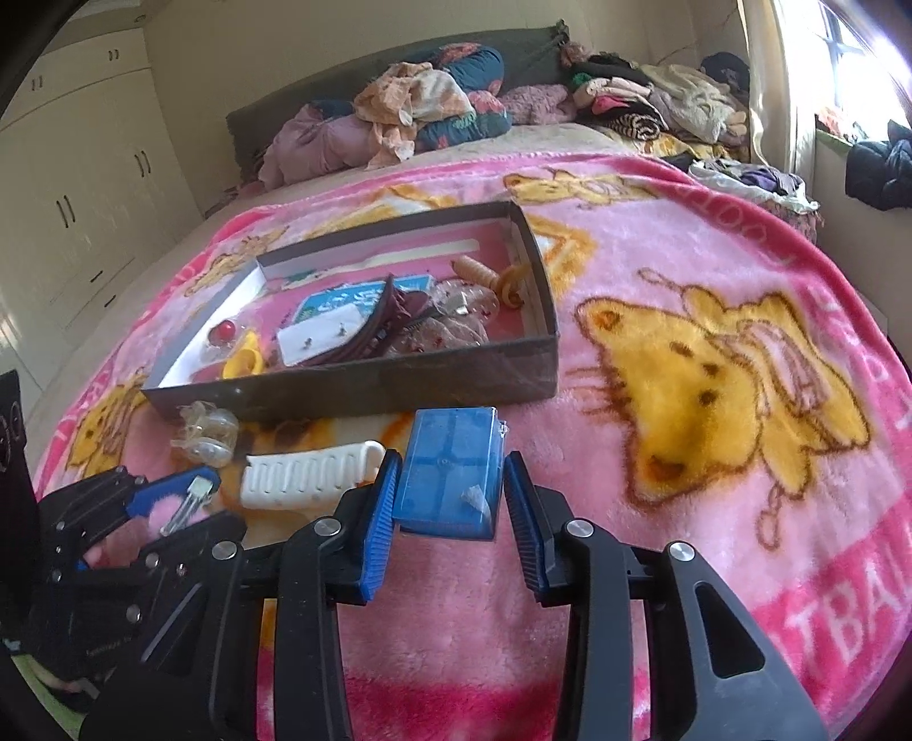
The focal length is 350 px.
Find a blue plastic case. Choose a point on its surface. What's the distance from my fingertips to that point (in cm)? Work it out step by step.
Where the fingertips would meet: pixel (455, 471), depth ~ 12.9 cm
Blue plastic case: pixel (451, 473), depth ~ 10.4 cm
Forward = object depth - fingertip depth = 10.4 - 12.9 = -2.5 cm
Right of the fingertips ~ -0.1 cm
Down from the fingertips ~ -0.6 cm
Distance = sqrt(forward**2 + right**2 + down**2) = sqrt((-2.5)**2 + (-0.1)**2 + (-0.6)**2) = 2.6 cm
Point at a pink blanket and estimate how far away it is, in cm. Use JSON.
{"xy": [656, 485], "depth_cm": 12.7}
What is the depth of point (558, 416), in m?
0.165
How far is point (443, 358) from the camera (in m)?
0.157
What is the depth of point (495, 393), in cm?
17.2
